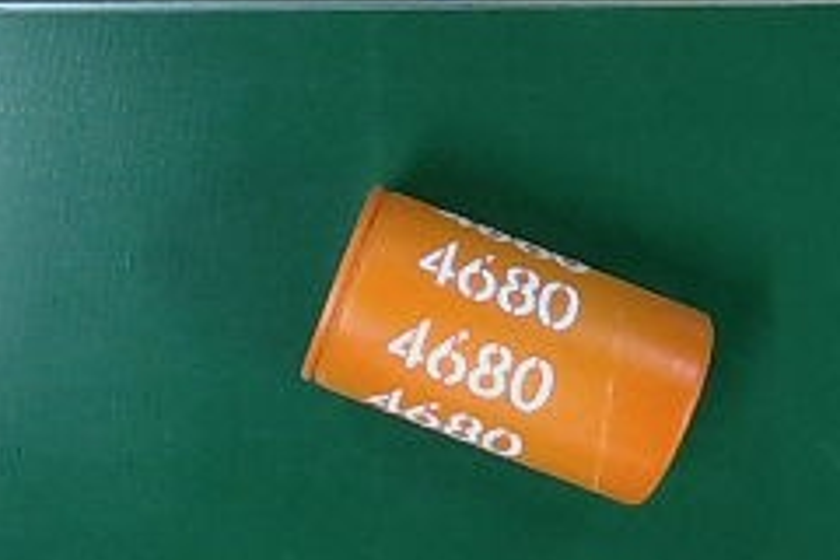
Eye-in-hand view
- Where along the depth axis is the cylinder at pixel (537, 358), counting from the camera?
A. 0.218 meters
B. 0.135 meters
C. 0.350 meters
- C.
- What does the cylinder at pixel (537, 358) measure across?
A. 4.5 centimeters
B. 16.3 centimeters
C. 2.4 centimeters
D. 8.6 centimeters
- A.
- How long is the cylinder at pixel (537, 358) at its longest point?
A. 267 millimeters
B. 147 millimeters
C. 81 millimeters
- C.
